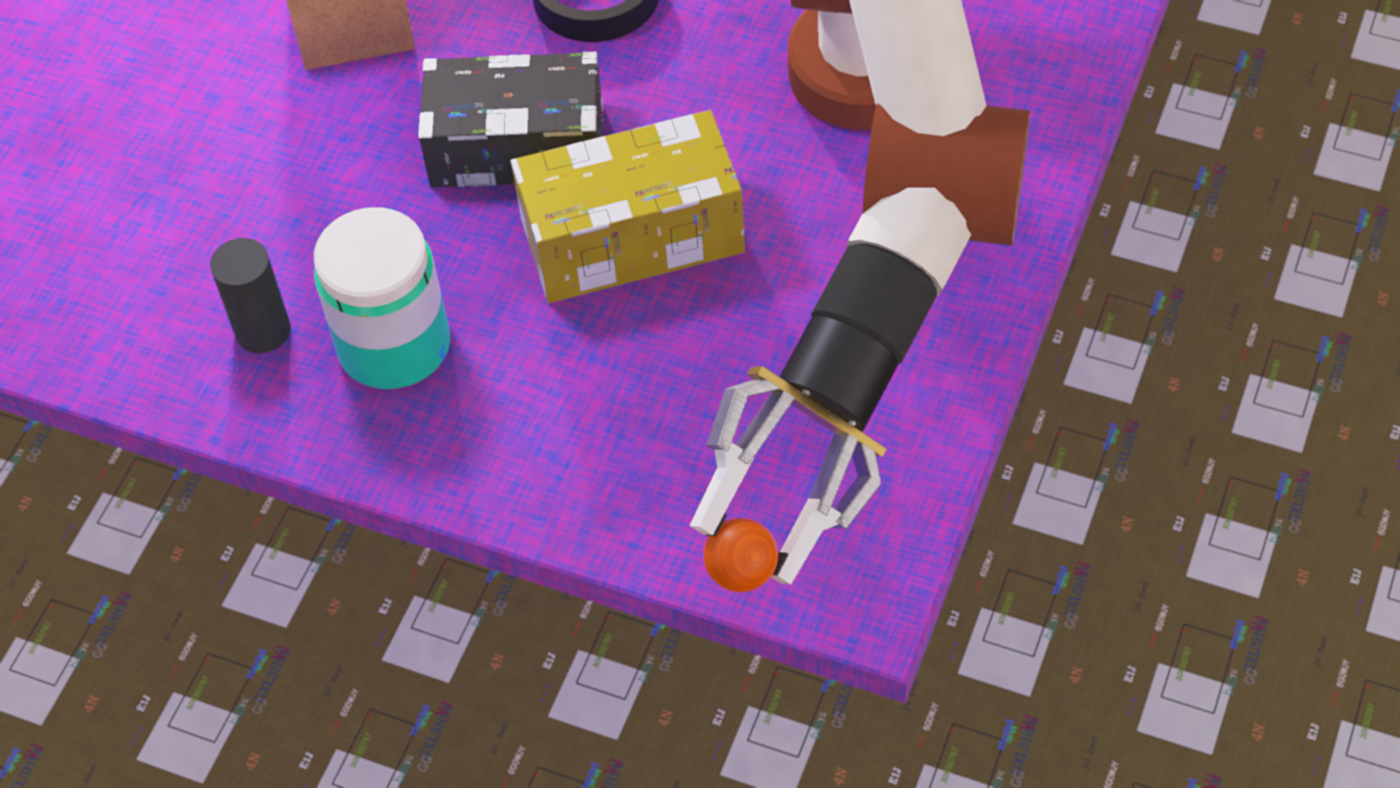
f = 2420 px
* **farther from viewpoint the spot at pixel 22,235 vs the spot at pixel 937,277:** The spot at pixel 22,235
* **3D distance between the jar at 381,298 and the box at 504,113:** 0.20 m
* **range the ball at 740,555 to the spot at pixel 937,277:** 0.20 m
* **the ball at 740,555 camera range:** 1.37 m
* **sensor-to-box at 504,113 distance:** 1.65 m
